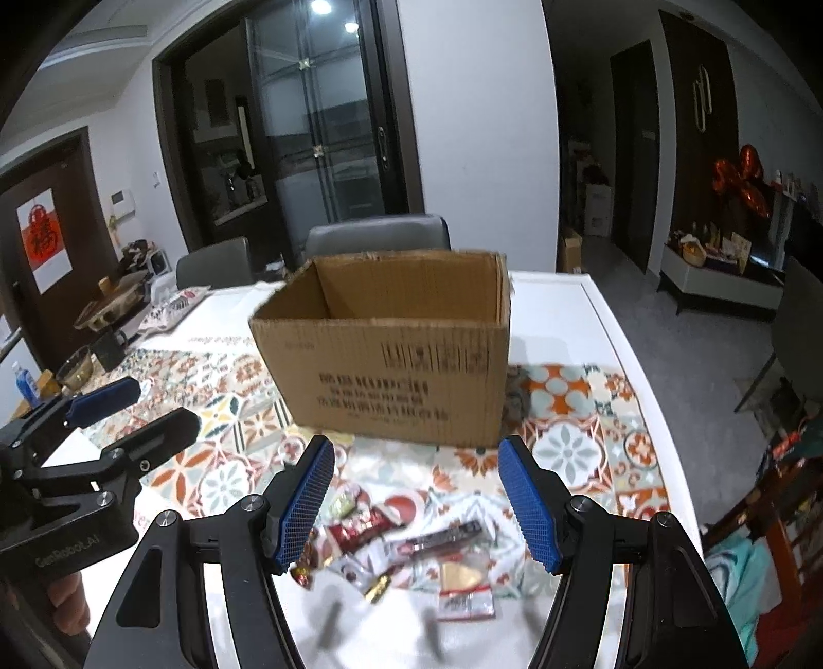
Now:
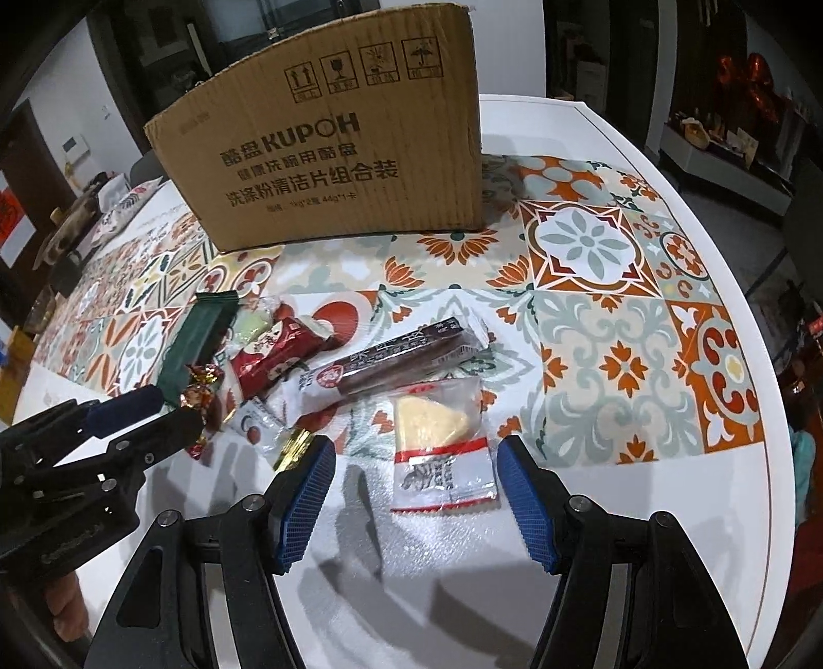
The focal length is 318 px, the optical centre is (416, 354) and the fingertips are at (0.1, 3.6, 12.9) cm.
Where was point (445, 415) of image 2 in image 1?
[468, 571]
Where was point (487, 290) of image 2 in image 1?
[497, 496]
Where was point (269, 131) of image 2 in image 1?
[362, 375]
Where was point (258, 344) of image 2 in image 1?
[354, 522]
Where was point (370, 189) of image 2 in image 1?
[427, 423]
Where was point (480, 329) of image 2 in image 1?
[491, 525]
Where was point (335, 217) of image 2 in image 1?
[398, 431]
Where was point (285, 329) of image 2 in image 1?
[372, 516]
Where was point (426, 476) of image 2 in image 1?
[457, 603]
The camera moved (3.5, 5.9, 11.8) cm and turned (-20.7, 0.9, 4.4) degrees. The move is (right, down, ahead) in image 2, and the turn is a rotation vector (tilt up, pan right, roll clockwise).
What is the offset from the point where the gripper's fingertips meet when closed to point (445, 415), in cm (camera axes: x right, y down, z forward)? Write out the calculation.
Same point in image 1: (468, 571)
Lens distortion: too large to triangulate
Estimated depth ≈ 13.1 cm
Right of the camera = (x - centre x) * depth / focal length = (445 - 416) * 13.1 / 318 = 1.2 cm
Down from the camera = (y - centre y) * depth / focal length = (415 - 354) * 13.1 / 318 = 2.5 cm
From the fingertips = (right, down, depth) - fingertips = (1.2, 2.5, 13.1) - (0.1, 3.6, 12.9) = (1.1, -1.1, 0.2) cm
Would closing now pinch that exact spot? maybe
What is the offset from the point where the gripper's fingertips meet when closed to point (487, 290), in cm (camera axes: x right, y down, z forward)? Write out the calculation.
Same point in image 1: (497, 496)
Lens distortion: too large to triangulate
Estimated depth ≈ 17.4 cm
Right of the camera ≈ 4.0 cm
Down from the camera ≈ -3.6 cm
From the fingertips = (right, down, depth) - fingertips = (4.0, -3.6, 17.4) - (0.1, 3.6, 12.9) = (3.9, -7.2, 4.5) cm
Would closing now pinch that exact spot? no
